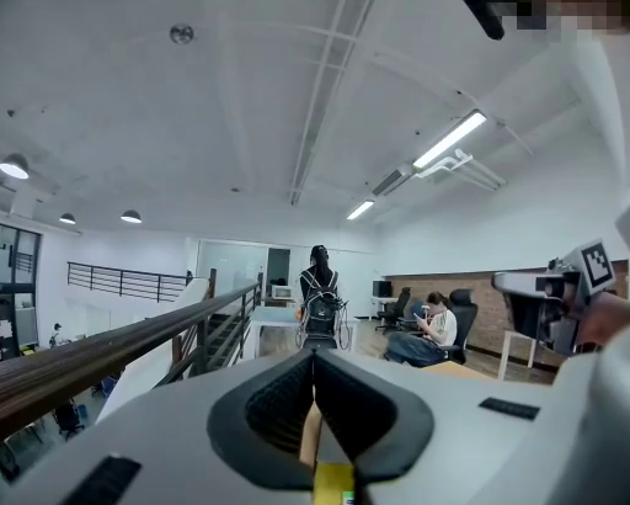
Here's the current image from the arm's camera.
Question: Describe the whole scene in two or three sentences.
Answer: This is a wide view of an upper-level indoor workspace with white walls, a section of brick wall and a dark railing overlooking a lower floor. One person stands with gear on their back near a white table, while another sits in an office chair. Dark gripper jaws fill the lower middle of the view, with a yellow object between them.

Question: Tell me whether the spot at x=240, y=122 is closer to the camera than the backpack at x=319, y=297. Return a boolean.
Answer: False

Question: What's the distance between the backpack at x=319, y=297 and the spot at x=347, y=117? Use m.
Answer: 2.43

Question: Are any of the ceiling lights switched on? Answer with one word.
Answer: Yes

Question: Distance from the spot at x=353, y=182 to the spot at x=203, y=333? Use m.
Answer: 4.06

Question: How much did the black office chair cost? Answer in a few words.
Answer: Can't tell from the photo.

